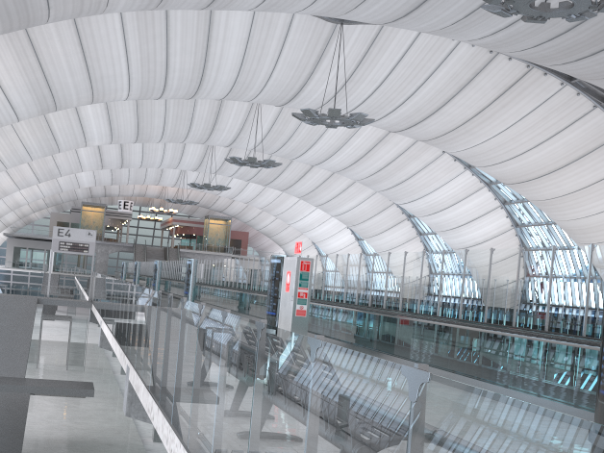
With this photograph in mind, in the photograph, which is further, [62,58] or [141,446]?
[62,58]

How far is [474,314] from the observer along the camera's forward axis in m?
15.4

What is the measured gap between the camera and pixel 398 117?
5071 centimetres

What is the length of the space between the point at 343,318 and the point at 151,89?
3226cm

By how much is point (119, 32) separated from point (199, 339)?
123 ft

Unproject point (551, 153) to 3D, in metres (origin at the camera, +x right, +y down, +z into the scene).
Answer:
(14.27, -4.15, 50.19)

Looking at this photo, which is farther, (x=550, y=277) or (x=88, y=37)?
(x=88, y=37)

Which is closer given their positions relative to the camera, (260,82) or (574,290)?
(574,290)

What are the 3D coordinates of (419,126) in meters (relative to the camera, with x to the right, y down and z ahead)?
(6.93, -5.88, 51.36)

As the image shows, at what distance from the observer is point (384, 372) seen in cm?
257

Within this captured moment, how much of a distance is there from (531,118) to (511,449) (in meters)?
48.5

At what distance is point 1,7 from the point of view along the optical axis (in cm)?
2732

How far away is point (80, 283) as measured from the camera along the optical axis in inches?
2258

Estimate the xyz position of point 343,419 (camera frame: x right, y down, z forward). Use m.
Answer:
(0.14, 0.65, 2.87)

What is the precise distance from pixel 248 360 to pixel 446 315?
1258 centimetres

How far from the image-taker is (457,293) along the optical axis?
638 inches

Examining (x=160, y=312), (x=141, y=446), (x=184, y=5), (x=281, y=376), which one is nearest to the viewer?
(x=281, y=376)

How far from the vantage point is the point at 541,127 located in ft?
160

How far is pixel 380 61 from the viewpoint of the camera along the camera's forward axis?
1786 inches

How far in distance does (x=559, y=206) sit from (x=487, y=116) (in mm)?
9196

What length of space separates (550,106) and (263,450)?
46139mm

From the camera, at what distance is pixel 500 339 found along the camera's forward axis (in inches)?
449

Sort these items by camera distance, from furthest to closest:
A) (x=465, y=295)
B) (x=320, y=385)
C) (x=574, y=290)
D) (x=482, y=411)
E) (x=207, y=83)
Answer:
(x=207, y=83)
(x=465, y=295)
(x=574, y=290)
(x=320, y=385)
(x=482, y=411)
